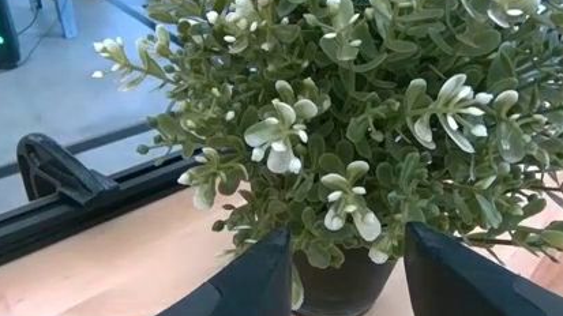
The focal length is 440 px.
Which one is more distant from the lens: the spot at 38,226 or the spot at 51,40?
(A) the spot at 51,40 (B) the spot at 38,226
A

Is the spot at 241,149 less than 6cm away from where the picture was taken?
(A) Yes (B) No
B

What's the depth of the spot at 364,135 in this frame?
(A) 12.7cm (B) 3.2cm (C) 25.3cm (D) 6.3cm
A

Looking at this photo, what's the depth of the spot at 461,313?
(A) 4.6cm (B) 7.3cm
B

depth of the spot at 120,14
(A) 518.9cm (B) 292.9cm (C) 1629.5cm (D) 919.6cm
B

what is distance of the spot at 438,127 to the camera
(A) 11.2cm (B) 18.7cm (C) 6.8cm
A

